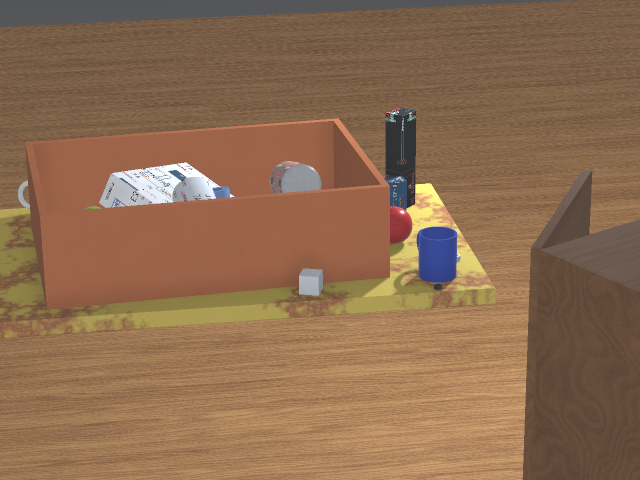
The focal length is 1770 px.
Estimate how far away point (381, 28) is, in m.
7.604
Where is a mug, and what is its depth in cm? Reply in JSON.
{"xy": [437, 254], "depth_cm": 308.0}
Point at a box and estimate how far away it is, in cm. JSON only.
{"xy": [401, 148], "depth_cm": 338.5}
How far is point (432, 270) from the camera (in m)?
3.093
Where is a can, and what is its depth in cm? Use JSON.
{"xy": [294, 178], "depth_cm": 318.0}
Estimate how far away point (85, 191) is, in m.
3.356
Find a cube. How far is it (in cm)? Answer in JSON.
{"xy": [311, 281], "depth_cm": 304.5}
